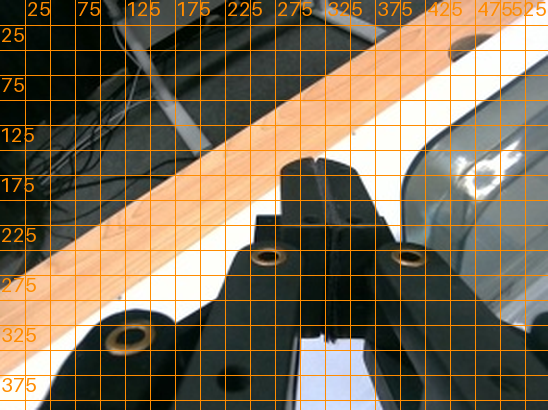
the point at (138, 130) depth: 160.6 cm
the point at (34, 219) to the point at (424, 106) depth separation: 102.6 cm
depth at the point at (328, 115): 35.5 cm
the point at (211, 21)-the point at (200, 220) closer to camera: the point at (200, 220)
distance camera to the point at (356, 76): 37.8 cm
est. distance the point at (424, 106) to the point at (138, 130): 146.9 cm
